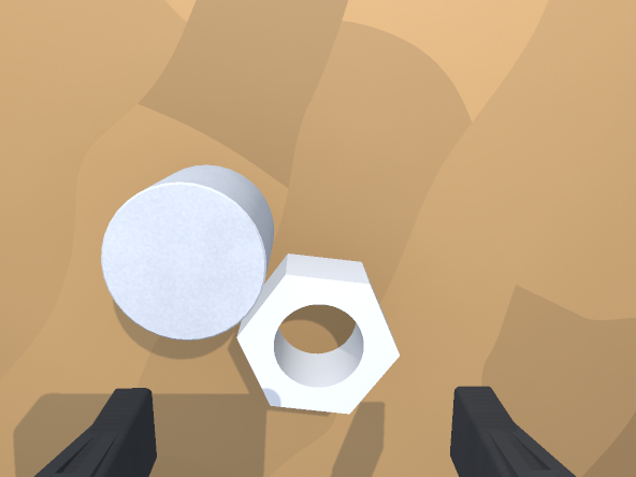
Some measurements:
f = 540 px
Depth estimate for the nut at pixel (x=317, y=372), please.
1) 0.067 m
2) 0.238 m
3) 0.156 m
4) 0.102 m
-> 3
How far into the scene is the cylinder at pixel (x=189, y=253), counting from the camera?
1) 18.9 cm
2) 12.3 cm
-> 2
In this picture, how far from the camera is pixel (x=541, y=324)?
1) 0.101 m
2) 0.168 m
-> 2
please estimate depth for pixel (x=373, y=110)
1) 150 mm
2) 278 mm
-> 1
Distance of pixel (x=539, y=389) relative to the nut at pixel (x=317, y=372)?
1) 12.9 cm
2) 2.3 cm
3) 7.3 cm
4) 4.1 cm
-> 3
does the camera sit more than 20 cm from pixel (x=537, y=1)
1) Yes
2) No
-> 2
